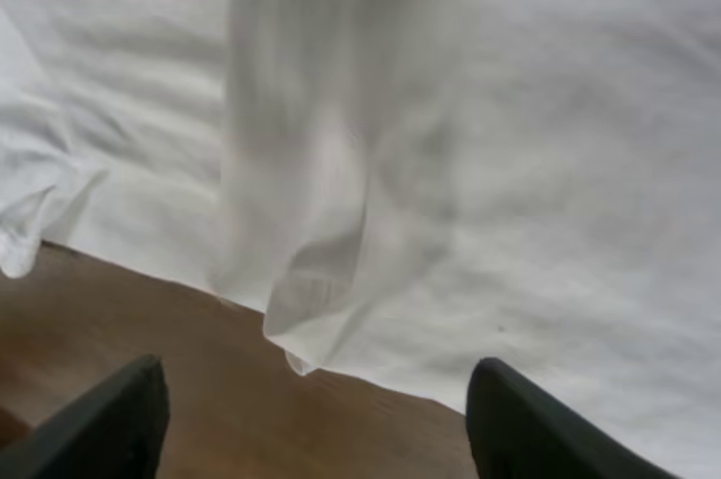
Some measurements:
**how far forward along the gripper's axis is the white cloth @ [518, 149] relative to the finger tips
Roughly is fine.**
8 cm.

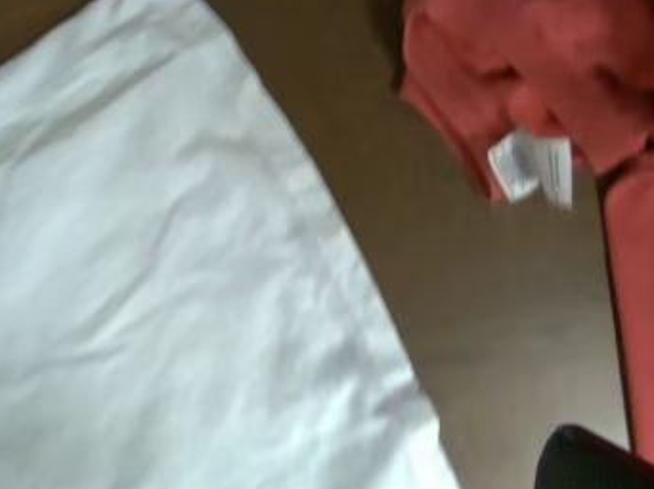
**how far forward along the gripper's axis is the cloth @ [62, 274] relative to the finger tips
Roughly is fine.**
25 cm.

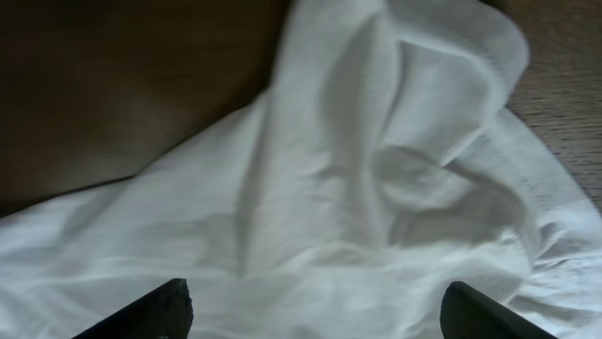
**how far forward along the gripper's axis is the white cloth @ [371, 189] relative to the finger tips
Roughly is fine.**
10 cm.

